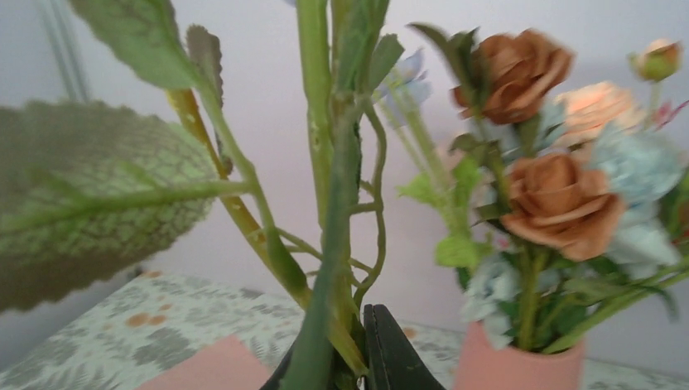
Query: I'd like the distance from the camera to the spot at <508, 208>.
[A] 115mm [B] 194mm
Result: B
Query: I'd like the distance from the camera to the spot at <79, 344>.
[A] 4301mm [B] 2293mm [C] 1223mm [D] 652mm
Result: D
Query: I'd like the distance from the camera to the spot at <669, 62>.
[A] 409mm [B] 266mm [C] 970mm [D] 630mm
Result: B
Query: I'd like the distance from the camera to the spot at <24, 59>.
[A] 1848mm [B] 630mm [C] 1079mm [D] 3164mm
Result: B
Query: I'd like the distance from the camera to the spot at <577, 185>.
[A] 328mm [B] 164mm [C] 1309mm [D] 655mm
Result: B
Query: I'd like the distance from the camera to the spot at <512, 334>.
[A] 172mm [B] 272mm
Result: B
